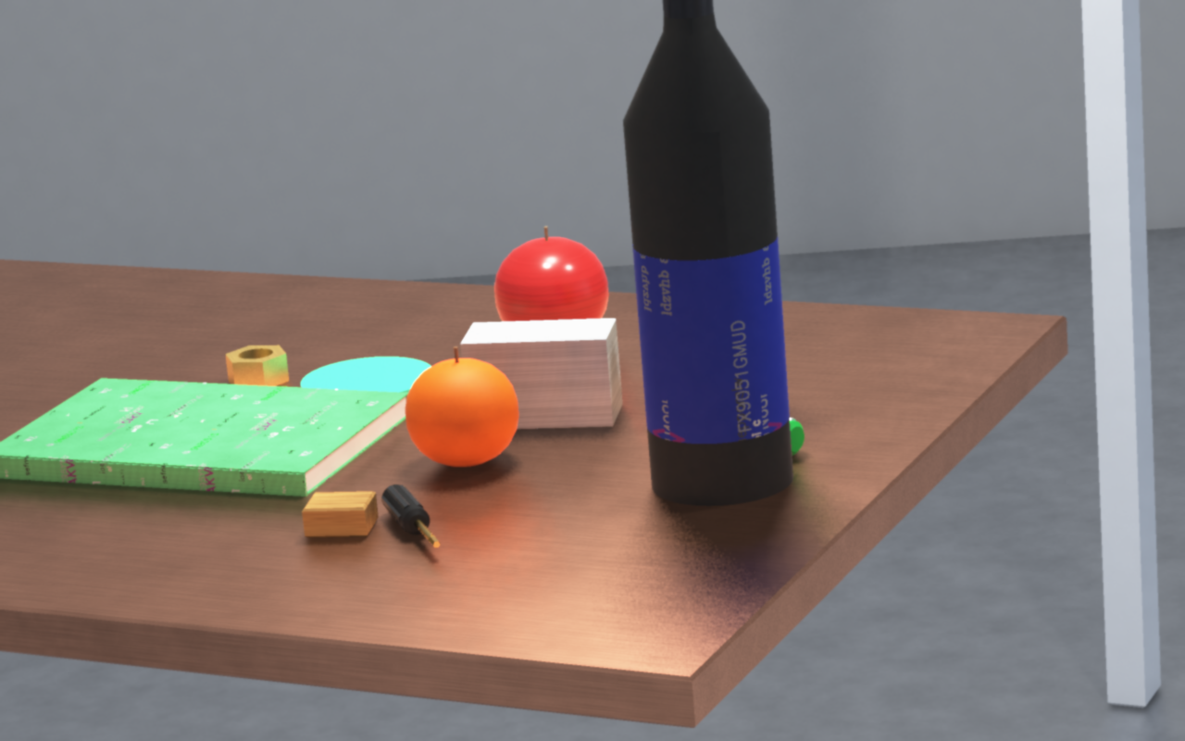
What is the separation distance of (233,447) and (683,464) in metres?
0.316

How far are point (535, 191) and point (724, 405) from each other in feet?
10.568

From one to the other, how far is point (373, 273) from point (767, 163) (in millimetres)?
3298

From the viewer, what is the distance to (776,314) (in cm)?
207.3

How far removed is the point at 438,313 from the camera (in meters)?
2.527

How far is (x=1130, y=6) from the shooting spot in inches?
131.74

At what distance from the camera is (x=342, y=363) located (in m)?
2.413

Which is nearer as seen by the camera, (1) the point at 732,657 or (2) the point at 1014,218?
(1) the point at 732,657

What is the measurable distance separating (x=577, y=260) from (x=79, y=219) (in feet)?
9.889

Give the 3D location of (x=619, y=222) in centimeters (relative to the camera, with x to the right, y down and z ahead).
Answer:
(4.2, -22.7, 527.9)

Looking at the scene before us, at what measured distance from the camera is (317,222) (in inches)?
208.40

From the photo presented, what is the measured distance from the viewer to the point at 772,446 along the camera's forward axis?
2.087 metres

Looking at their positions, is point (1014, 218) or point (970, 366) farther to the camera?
point (1014, 218)

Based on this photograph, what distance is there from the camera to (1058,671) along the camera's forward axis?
11.986ft

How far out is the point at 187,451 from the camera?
2.215m

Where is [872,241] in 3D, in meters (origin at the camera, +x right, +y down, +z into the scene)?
(0.430, -0.198, 5.276)
